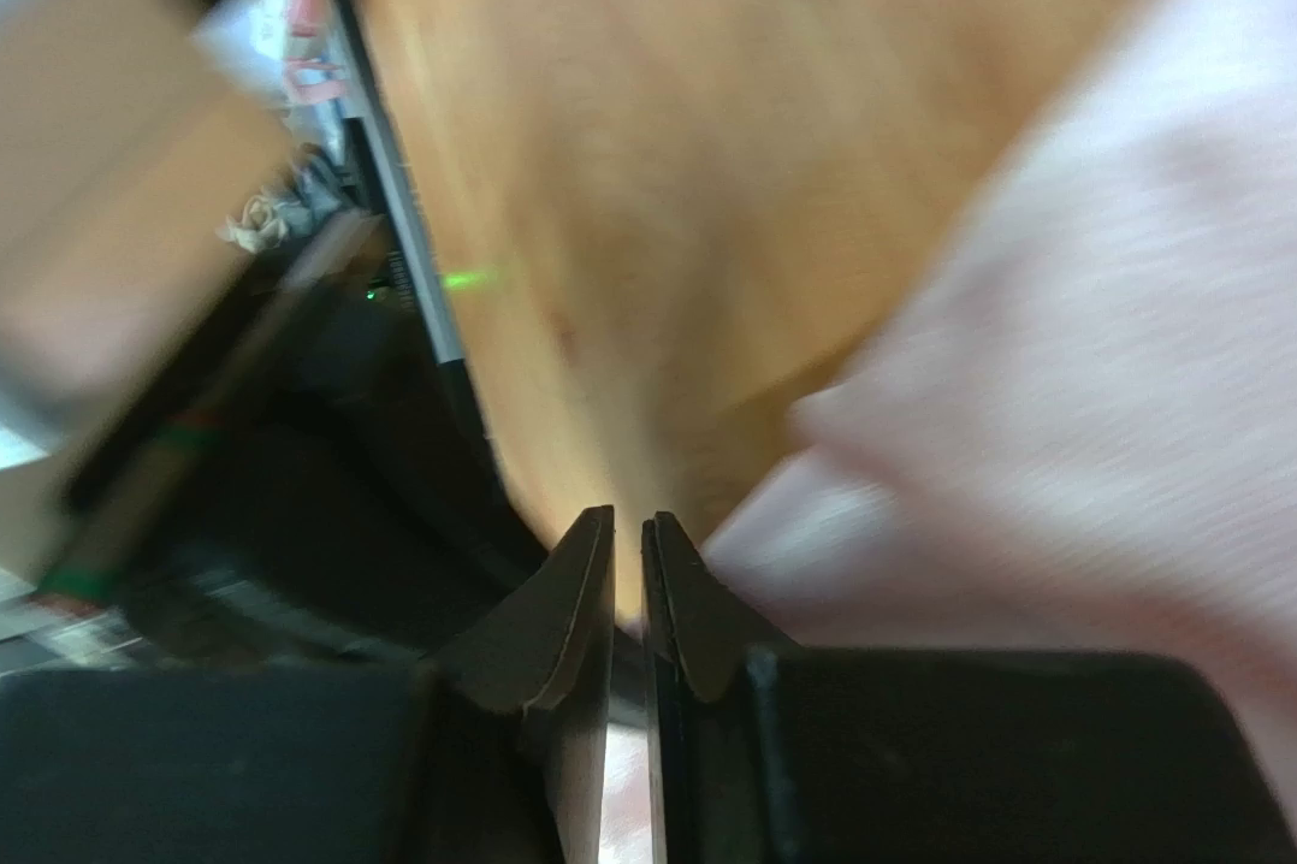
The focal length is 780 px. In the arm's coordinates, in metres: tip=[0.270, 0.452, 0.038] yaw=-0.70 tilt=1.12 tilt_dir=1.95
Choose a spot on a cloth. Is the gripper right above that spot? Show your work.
Cloth: at (1101, 468)
Going straight down, the gripper lands at: (625, 517)
Gap right in the picture ≈ 0.075 m
Gap up in the picture ≈ 0.041 m
Picture right, in the arm's axes = (cos(yaw), sin(yaw)) = (cos(-0.70), sin(-0.70)) = (0.765, -0.644)
Picture up, in the arm's axes = (-sin(yaw), cos(yaw)) = (0.644, 0.765)
Move = gap right × picture right + gap up × picture up = 0.075 × (0.765, -0.644) + 0.041 × (0.644, 0.765) = (0.084, -0.017) m
Goal = tip + move = (0.270, 0.452) + (0.084, -0.017) = (0.354, 0.435) m
Length of the move = √(0.084² + (-0.017)²) = 0.086 m
Lined up (within 0.02 m)? 0.086 ≥ 0.02, so no
